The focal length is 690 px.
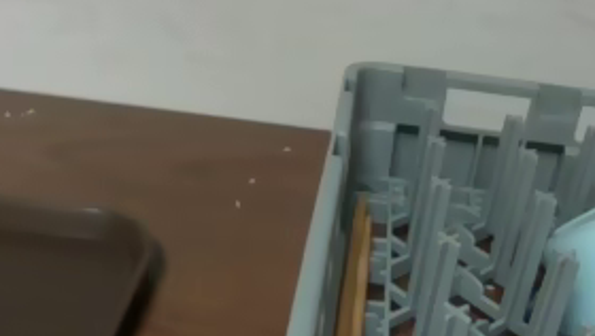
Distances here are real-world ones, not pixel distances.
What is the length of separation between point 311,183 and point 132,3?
22.2 cm

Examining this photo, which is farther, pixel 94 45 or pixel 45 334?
pixel 94 45

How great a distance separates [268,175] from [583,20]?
283 millimetres

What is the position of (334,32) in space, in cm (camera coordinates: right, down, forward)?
(3.2, -11.1, 58.4)

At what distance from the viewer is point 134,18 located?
0.603 meters

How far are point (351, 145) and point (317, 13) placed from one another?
0.161 metres

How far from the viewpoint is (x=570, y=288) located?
0.295 m

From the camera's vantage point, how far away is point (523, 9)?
21.86 inches

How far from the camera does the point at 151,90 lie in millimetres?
627

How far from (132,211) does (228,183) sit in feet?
0.249

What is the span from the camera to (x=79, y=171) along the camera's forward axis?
1.686 feet

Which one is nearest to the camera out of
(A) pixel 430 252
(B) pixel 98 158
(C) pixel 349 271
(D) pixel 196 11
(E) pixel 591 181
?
(A) pixel 430 252

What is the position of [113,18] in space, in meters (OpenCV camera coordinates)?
(-0.153, -0.125, 0.605)

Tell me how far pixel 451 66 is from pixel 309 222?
20.5 centimetres

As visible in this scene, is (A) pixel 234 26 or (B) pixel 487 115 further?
(A) pixel 234 26

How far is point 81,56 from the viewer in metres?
0.622

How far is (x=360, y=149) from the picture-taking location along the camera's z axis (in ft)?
1.611

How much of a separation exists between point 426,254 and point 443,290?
0.062 metres

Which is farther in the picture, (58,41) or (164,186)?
(58,41)

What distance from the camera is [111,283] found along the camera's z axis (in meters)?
0.391

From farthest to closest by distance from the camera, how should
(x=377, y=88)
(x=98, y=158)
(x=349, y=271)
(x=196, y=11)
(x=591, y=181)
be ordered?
(x=196, y=11) → (x=98, y=158) → (x=377, y=88) → (x=591, y=181) → (x=349, y=271)

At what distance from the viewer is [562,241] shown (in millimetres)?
323

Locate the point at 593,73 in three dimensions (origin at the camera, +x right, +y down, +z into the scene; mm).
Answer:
(248, -79, 567)
